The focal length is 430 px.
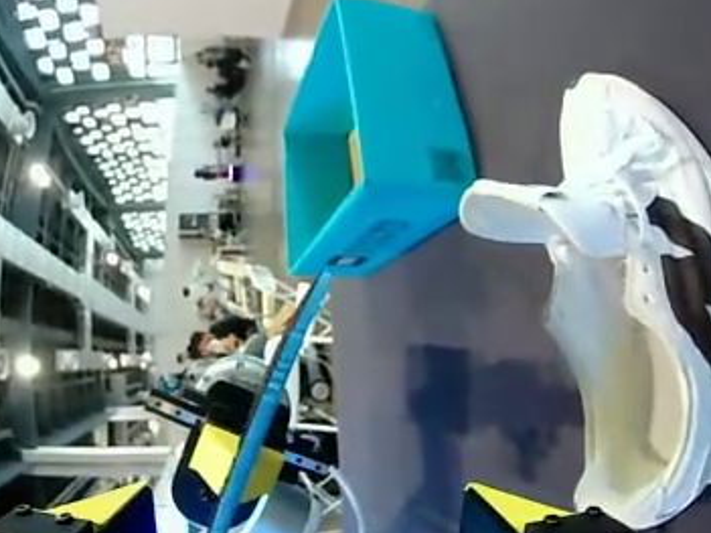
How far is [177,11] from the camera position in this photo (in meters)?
4.718

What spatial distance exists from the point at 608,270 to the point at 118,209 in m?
8.157

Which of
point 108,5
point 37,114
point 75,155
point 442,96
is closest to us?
point 442,96

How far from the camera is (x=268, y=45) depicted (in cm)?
592.5

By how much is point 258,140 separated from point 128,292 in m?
3.694

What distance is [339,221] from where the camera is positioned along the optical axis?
0.492m

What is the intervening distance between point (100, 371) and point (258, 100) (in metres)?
5.487

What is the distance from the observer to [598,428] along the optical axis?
0.661ft

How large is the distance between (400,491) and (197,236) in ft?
23.251

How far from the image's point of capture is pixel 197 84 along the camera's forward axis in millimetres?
6703

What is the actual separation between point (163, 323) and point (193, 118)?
3666mm

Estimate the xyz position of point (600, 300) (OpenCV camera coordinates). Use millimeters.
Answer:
(138, 14, 211)

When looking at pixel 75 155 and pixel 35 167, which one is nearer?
pixel 35 167

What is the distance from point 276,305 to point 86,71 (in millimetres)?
6219

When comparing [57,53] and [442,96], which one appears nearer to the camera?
[442,96]

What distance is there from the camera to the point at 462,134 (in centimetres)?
46.8

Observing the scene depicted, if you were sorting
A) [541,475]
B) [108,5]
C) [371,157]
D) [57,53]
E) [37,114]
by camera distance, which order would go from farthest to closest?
[37,114], [57,53], [108,5], [371,157], [541,475]

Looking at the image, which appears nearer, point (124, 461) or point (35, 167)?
point (124, 461)

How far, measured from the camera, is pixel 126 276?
7056 millimetres

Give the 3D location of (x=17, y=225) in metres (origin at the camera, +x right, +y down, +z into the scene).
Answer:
(-5.487, -0.929, 5.413)

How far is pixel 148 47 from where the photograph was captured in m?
5.627

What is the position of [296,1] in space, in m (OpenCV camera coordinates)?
(-0.622, -3.382, 4.596)

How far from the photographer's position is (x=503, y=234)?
0.211 metres
